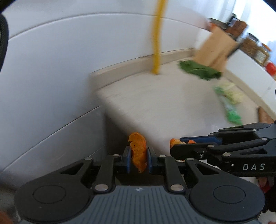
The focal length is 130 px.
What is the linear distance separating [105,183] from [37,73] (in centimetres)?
23.8

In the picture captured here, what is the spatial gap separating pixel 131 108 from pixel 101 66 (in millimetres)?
129

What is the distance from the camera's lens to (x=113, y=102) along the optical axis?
27.8 cm

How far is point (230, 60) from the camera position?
460 millimetres

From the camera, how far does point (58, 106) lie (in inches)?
10.41

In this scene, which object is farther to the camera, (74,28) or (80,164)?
(74,28)

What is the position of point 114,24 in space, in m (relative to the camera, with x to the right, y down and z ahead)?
(-0.052, -0.206, 0.222)

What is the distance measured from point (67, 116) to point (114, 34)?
236 millimetres

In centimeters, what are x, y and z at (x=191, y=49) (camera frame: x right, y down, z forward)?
(26.7, -35.9, 54.8)

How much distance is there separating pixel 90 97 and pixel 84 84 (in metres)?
0.049

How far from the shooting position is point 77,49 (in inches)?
8.21

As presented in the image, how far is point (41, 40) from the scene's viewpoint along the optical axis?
140 mm

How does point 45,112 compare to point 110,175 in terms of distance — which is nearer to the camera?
point 110,175

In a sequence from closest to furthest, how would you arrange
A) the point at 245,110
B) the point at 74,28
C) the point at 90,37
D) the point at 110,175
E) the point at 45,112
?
the point at 110,175
the point at 74,28
the point at 90,37
the point at 45,112
the point at 245,110

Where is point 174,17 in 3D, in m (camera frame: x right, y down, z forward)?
(0.116, -0.334, 0.314)

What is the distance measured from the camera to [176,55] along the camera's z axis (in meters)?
0.470

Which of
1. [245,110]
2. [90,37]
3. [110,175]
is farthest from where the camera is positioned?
[245,110]

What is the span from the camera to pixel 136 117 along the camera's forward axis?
10.30 inches

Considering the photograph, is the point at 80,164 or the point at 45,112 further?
the point at 45,112

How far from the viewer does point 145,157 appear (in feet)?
0.437

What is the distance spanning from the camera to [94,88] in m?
0.304

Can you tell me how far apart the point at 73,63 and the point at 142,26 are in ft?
0.648

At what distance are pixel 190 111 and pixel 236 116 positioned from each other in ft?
0.597
